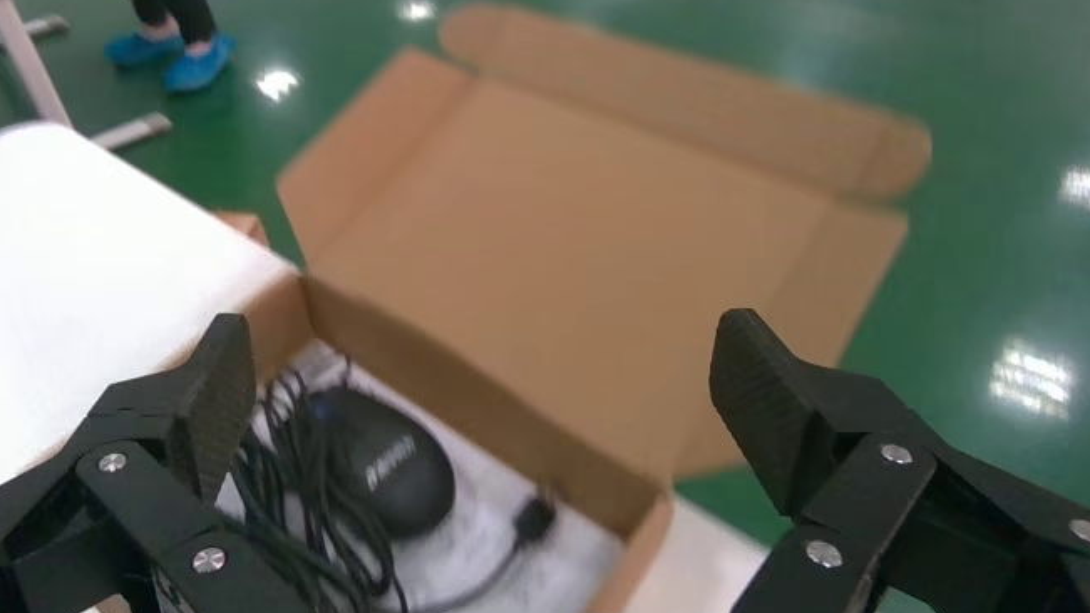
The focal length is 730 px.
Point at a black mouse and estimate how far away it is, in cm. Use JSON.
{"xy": [401, 469], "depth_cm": 32.2}
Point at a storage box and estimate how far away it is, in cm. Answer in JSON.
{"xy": [570, 188], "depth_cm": 37.6}
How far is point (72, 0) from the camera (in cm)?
241.6
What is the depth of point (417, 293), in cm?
36.8
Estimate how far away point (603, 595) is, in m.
0.261
